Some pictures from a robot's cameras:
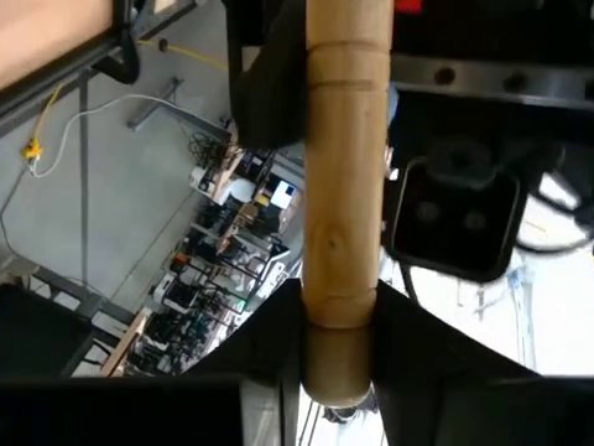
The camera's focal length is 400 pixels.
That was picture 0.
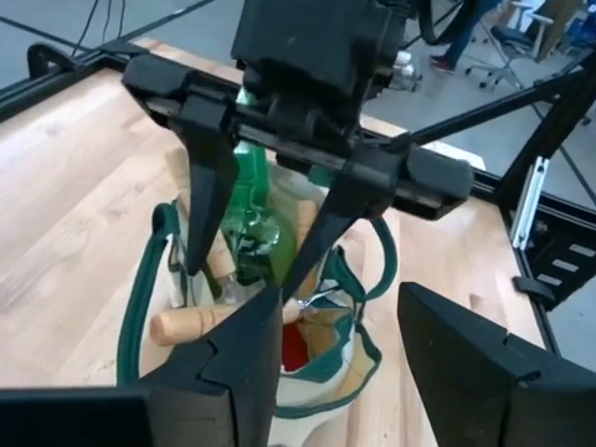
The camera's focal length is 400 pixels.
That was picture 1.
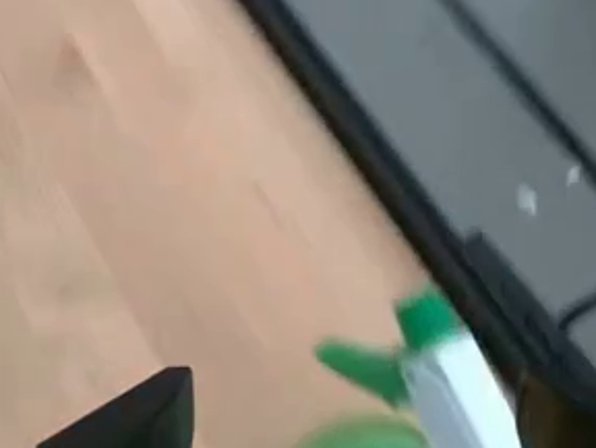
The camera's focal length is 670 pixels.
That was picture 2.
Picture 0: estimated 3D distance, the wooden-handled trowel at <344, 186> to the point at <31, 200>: 263.2 cm
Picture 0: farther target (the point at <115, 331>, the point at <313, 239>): the point at <115, 331>
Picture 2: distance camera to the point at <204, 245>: 36.2 cm
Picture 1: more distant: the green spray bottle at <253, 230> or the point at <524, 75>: the point at <524, 75>
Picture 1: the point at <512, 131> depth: 334.3 cm
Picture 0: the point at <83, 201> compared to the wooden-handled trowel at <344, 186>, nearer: the wooden-handled trowel at <344, 186>
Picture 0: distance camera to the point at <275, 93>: 8.2 cm
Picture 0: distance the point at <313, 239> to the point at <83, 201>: 317.8 cm
